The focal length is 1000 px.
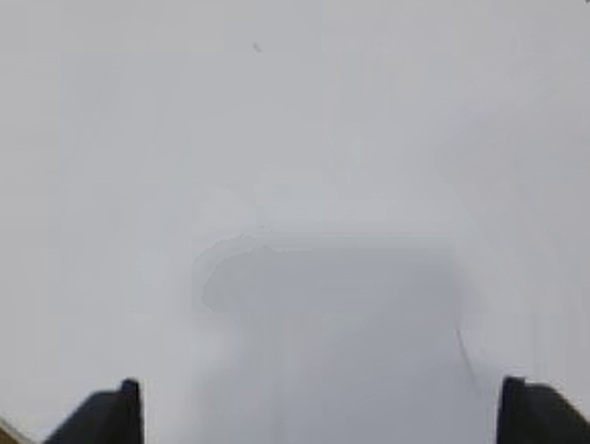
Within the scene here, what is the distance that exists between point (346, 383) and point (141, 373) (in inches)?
2.87

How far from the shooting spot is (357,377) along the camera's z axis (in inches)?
13.84

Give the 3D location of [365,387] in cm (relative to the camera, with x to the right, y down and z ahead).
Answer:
(2.5, 5.8, 34.9)

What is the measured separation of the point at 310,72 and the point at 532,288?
0.141 metres

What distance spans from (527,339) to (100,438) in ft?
0.913

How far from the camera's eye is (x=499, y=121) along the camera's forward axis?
1.382 ft

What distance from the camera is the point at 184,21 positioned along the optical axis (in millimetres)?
462

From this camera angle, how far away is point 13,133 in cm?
42.3

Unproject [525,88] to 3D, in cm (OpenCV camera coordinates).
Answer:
(10.0, -5.8, 43.2)

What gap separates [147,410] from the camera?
1.137ft

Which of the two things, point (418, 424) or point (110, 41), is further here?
point (110, 41)

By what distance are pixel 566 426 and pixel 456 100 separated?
335 millimetres

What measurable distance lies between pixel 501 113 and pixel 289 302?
12.9cm

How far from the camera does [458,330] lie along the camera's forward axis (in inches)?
14.23

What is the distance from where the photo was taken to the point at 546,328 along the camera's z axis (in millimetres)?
361

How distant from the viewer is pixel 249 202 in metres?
0.398

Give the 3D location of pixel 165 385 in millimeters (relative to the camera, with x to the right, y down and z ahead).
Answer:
(-45, 58, 351)

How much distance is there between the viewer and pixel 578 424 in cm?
10.5

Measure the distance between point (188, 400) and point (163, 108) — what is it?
139 millimetres
